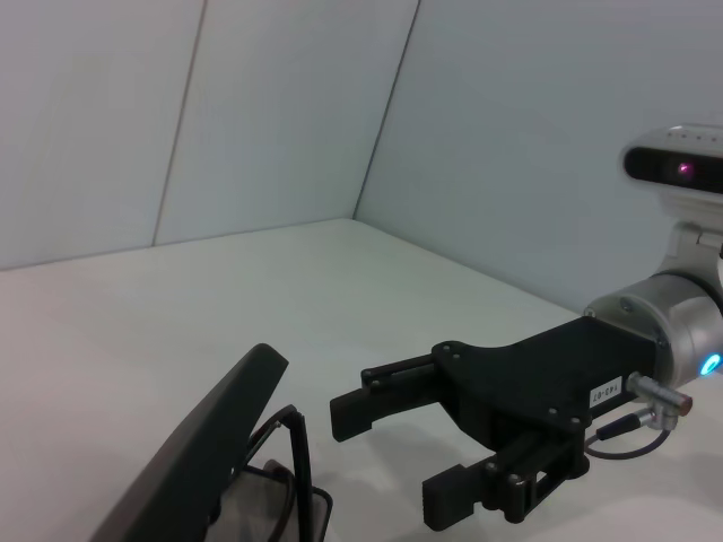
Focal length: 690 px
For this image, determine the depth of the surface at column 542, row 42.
80.0 cm

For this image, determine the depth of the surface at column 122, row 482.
31.5 cm

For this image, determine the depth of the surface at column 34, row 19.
41.1 cm

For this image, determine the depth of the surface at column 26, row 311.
43.1 cm

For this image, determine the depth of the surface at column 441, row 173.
87.8 cm

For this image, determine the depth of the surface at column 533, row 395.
28.7 cm

